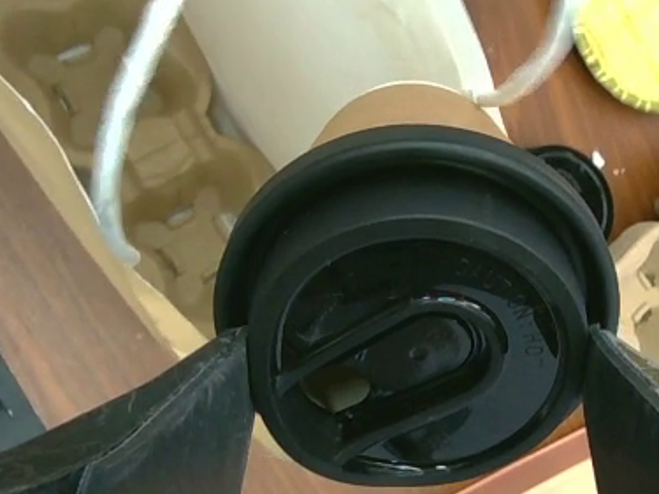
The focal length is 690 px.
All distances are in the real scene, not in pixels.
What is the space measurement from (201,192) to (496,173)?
1.090 ft

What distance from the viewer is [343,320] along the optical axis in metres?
0.139

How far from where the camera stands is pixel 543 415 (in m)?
0.144

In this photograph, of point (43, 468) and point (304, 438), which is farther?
point (304, 438)

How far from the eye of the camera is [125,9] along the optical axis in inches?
17.10

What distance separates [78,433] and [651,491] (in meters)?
0.075

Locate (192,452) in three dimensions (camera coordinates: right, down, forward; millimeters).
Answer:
(-19, 28, 99)

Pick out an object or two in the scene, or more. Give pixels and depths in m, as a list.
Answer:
- takeout coffee (419, 338): 0.141 m

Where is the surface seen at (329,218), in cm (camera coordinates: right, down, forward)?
(0.0, -0.5, 12.9)

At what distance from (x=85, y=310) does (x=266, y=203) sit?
33.4cm

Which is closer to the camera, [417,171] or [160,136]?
[417,171]

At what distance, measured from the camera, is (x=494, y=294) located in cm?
13.2

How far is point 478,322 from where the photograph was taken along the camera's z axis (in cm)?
13.4

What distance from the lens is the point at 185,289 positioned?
1.494ft

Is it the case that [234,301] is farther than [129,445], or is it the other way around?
[234,301]

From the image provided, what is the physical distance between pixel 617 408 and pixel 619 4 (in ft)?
1.685

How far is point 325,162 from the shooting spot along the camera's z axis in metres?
0.134

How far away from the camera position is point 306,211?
0.136 m
